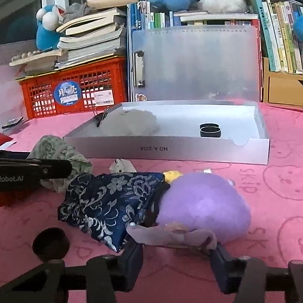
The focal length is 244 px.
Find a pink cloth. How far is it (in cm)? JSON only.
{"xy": [292, 182], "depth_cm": 25.4}
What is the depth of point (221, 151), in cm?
29.5
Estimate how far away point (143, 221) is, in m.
0.18
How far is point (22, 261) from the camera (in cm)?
17.8
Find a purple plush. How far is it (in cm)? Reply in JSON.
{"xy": [201, 205], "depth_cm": 17.1}
